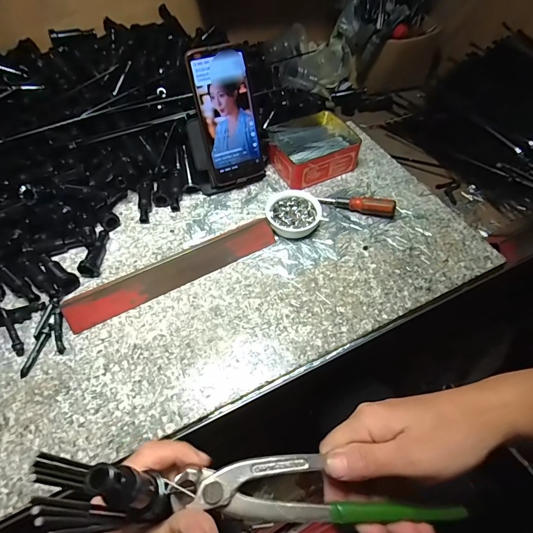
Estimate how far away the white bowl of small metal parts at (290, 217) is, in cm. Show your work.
Edges: (265, 213), (322, 213)
Physical size across the line of sight ≈ 7.7 cm
Size in pixels = 322 − 265 = 57 px
Focal length ≈ 350 px
Distance = focal length × physical size / size in pixels = 350 × 7.7 / 57 = 47.3 cm
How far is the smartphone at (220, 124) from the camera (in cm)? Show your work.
Edges: (212, 45), (240, 182)
Physical size across the line of sight ≈ 18.7 cm
Size in pixels = √((240 − 212)² + (182 − 45)²) = 140 px
Distance = focal length × physical size / size in pixels = 350 × 18.7 / 140 = 46.8 cm
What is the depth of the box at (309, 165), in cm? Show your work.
Edges: (271, 165), (357, 134)
Physical size across the line of sight ≈ 14.0 cm
Size in pixels = √((357 − 271)² + (165 − 134)²) = 91 px
Distance = focal length × physical size / size in pixels = 350 × 14.0 / 91 = 53.8 cm
